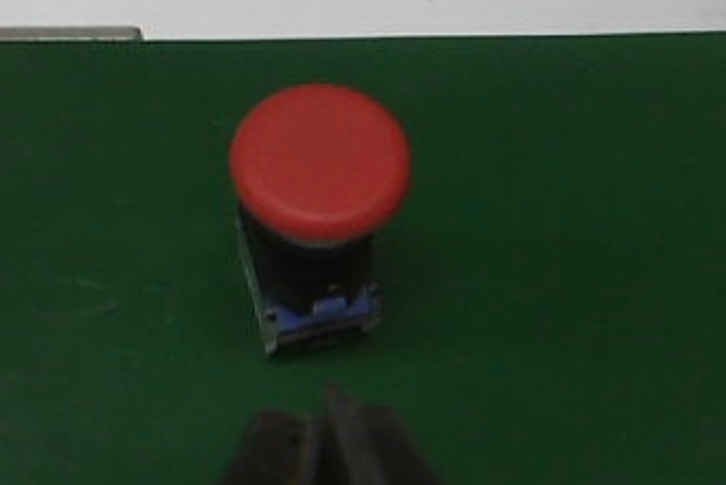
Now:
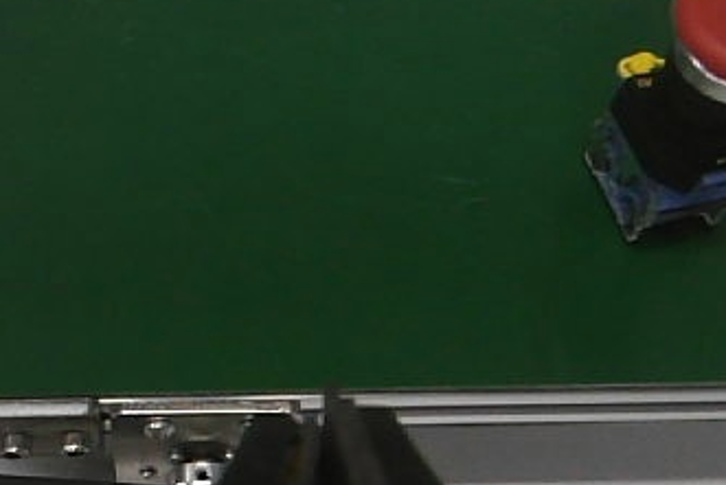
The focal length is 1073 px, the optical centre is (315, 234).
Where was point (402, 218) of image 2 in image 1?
[444, 318]
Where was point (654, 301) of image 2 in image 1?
[714, 410]
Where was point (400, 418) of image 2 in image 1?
out of view
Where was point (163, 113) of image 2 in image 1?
[190, 201]
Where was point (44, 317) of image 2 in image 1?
[71, 442]
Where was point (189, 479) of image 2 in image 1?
out of view
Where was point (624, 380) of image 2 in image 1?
out of view
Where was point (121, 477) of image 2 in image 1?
out of view
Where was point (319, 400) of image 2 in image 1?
out of view
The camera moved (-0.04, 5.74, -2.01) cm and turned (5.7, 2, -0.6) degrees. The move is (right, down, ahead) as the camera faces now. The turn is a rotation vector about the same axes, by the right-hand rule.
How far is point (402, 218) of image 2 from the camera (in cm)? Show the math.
Match in image 1: (444, 318)
Lens distortion: small
With the camera's turn undone = (444, 318) rotated by (-5.7, -2, 0.6) degrees = (406, 427)
Shift in y = 427 - 218 = 209 px
Pixels from centre = 427 - 234 = 193 px
Depth = (focal length * move down - pixels from centre * move ahead) / shift = (1073 * 5.74 - 193 * (-2.01)) / 209 = (6159.02 - (-387.93)) / 209 = 6546.95 / 209 = 31.3 cm
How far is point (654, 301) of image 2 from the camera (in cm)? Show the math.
Match in image 1: (714, 410)
Lens distortion: small
With the camera's turn undone = (714, 410) rotated by (-5.7, -2, 0.6) degrees = (678, 523)
Shift in y = 523 - 301 = 222 px
Pixels from centre = 523 - 234 = 289 px
Depth = (focal length * move down - pixels from centre * move ahead) / shift = (1073 * 5.74 - 289 * (-2.01)) / 222 = (6159.02 - (-580.89)) / 222 = 6739.91 / 222 = 30.4 cm
